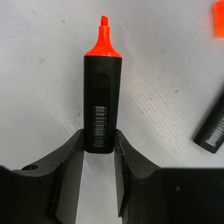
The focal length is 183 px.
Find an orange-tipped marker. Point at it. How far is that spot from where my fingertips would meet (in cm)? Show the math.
Where the fingertips would meet: at (99, 135), depth ≈ 14.9 cm
Orange-tipped marker: at (102, 103), depth ≈ 13.1 cm
Forward = object depth − fingertip depth = 13.1 − 14.9 = -1.8 cm
Right of the fingertips ≈ 0.3 cm
Down from the fingertips ≈ -2.5 cm
Distance = √(forward² + right² + down²) = √((-1.8)² + 0.3² + (-2.5)²) = 3.1 cm
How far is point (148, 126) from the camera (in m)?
0.184
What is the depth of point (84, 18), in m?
0.181
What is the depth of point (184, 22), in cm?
17.5
